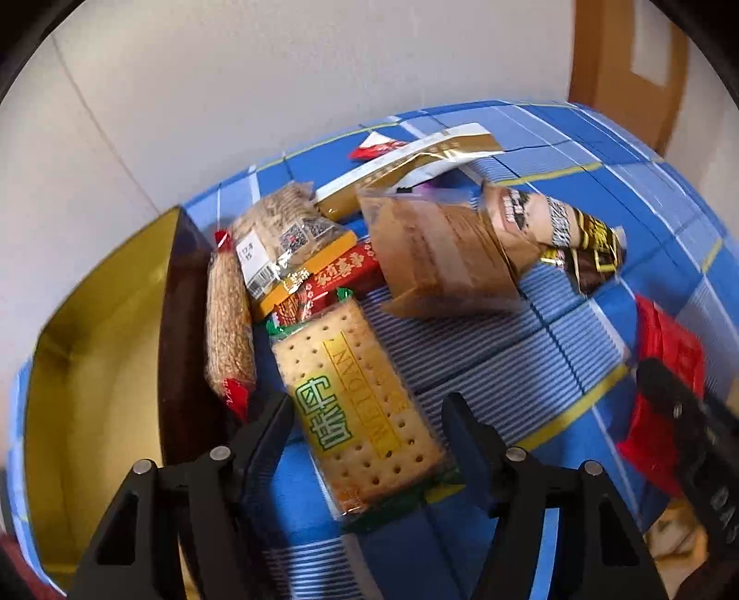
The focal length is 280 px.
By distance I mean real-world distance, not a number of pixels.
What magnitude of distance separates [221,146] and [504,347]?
351 millimetres

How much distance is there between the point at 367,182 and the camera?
0.157m

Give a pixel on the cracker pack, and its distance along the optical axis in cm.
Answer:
[358, 407], 10.7 cm

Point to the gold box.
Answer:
(92, 351)

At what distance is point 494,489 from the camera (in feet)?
0.203

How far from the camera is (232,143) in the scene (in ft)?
0.857

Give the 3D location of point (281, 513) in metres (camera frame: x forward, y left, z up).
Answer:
(0.106, 0.041, -0.089)

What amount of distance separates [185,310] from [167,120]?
262 millimetres

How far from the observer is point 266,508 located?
0.352 feet

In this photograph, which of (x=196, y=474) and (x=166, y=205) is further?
(x=166, y=205)

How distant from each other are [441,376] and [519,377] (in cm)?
3.8

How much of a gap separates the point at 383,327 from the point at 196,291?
0.111 metres

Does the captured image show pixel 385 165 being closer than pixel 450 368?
No

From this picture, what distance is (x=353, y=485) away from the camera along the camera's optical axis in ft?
0.305

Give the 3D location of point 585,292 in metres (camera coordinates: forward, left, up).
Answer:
(0.127, -0.124, 0.016)

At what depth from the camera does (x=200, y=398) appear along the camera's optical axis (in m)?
0.115

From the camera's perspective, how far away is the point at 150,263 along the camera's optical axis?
0.186 meters

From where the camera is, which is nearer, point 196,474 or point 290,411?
point 196,474

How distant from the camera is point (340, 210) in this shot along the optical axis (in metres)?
0.166
